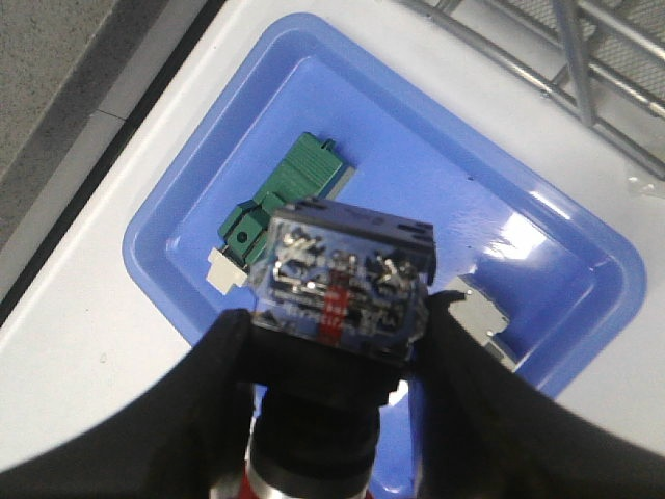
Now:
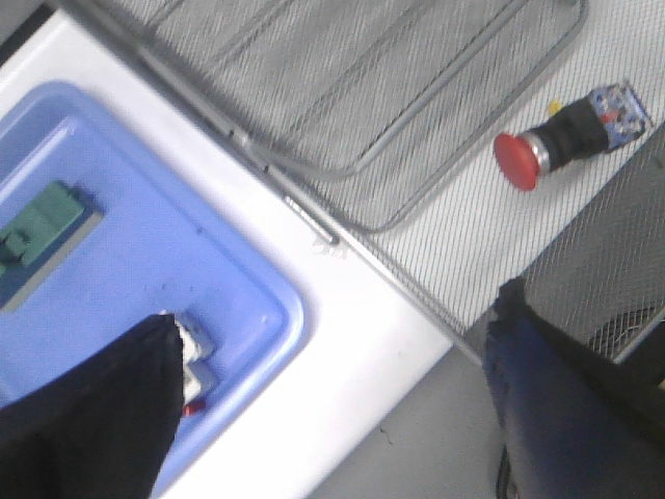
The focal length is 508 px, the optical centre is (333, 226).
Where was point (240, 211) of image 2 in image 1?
[525, 148]
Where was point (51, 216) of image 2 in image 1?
[307, 175]
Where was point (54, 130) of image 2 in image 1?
[287, 76]
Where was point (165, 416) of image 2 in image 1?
on the gripper
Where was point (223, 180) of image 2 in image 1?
[498, 111]
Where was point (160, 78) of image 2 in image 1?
out of view
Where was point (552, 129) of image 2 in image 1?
out of view
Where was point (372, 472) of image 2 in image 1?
hidden
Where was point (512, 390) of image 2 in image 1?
on the gripper
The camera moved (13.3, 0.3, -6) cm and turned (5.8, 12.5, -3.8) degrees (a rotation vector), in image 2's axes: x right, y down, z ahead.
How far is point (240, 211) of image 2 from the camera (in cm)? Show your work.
Same point in image 1: (525, 148)
Lens distortion: small
Corrected for the turn = (525, 148) rotated by (-5.8, -12.5, 3.8) degrees = (408, 212)
Disparity in x = 408 − 240 = 168 px
Pixels from centre = 408 − 333 = 75 px
Depth = (focal length × move right − pixels from centre × move ahead) / disparity = (508 × 13.3 − 75 × (-6)) / 168 = (6756.4 − (-450)) / 168 = 7206.4 / 168 = 42.9 cm
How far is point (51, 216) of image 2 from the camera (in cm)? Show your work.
Same point in image 1: (307, 175)
Lens distortion: small
Corrected for the turn = (307, 175) rotated by (-5.8, -12.5, 3.8) degrees = (195, 220)
Disparity in x = 195 − 51 = 144 px
Pixels from centre = 195 − 333 = -138 px
Depth = (focal length × move right − pixels from centre × move ahead) / disparity = (508 × 13.3 − (-138) × (-6)) / 144 = (6756.4 − 828) / 144 = 5928.4 / 144 = 41.2 cm
